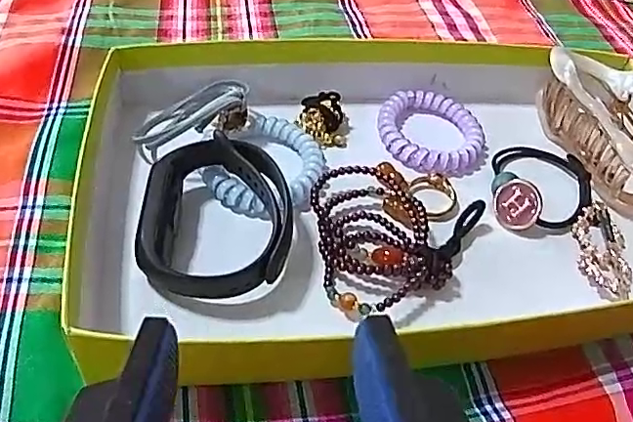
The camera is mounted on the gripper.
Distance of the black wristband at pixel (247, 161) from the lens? 22 centimeters
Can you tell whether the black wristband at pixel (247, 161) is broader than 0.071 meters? no
